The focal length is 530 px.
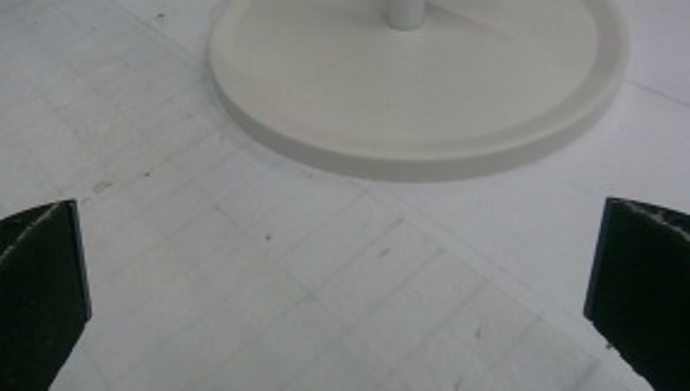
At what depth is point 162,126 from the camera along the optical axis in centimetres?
24.8

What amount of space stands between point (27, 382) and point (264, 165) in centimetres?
16.7

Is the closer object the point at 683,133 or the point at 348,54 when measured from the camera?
the point at 683,133

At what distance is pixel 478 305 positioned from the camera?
0.596ft

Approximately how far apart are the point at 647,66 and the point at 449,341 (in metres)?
0.175

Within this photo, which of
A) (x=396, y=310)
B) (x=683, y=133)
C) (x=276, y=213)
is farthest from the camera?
(x=683, y=133)

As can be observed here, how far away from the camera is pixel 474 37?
266 mm

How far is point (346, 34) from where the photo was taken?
275 mm

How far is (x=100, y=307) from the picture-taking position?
18.3cm

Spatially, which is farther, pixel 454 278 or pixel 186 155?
pixel 186 155

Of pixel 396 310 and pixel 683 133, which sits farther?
pixel 683 133

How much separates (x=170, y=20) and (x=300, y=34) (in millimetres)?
96

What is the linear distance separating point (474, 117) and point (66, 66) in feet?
0.747

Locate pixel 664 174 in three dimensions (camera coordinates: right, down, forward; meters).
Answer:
(0.122, -0.008, 0.217)

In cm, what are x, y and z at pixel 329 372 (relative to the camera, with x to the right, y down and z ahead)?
(-0.5, 5.6, 16.6)

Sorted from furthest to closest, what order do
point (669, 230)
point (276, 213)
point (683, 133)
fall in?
point (683, 133), point (276, 213), point (669, 230)

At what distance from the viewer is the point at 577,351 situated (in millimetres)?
170

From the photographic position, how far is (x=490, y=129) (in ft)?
0.730

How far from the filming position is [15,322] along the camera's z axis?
0.214ft

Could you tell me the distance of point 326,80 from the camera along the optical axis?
0.250 m

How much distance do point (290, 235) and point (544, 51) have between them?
14.9cm

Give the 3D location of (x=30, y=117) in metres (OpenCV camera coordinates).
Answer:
(-0.166, -0.042, 0.259)

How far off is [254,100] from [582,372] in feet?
0.553
